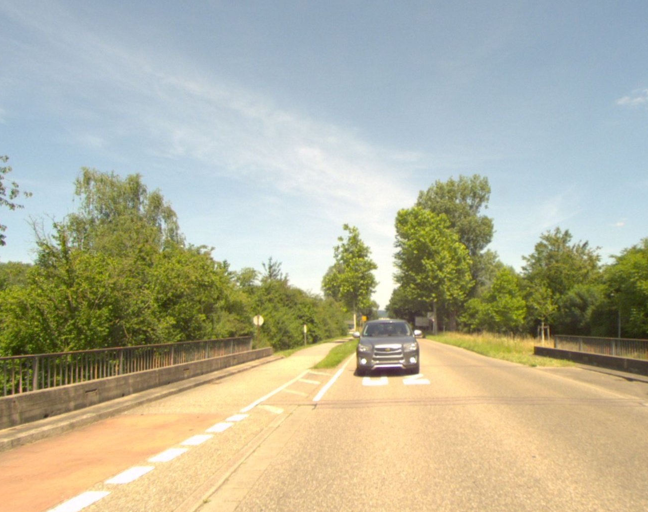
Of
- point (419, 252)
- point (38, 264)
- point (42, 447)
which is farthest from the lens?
point (419, 252)

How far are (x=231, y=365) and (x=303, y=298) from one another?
2756 cm

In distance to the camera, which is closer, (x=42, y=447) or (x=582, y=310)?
(x=42, y=447)

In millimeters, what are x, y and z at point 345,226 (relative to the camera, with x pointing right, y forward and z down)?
(2260, 43729, -2541)

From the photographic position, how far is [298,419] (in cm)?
763

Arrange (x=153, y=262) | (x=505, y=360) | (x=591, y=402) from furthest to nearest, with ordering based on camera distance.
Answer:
1. (x=153, y=262)
2. (x=505, y=360)
3. (x=591, y=402)

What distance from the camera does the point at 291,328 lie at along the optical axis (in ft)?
109

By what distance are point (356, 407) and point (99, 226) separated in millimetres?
31580

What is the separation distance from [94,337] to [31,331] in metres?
2.01

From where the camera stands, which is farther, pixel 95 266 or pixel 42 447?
pixel 95 266

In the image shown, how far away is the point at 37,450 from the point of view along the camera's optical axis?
633 cm

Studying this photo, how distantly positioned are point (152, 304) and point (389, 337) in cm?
894

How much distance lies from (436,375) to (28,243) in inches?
593

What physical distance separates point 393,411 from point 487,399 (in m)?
2.17

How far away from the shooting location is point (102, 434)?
716 cm

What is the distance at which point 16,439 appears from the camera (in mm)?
6580

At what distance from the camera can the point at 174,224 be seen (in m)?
35.3

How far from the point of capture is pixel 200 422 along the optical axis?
7.77 metres

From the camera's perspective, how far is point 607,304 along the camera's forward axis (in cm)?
3483

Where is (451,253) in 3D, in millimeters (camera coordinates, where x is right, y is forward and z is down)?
(15405, 53652, -249)

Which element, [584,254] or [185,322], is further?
[584,254]

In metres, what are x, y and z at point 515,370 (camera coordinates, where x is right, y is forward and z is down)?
(6.37, 14.01, 3.75)

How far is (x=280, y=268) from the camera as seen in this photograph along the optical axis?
46.5m
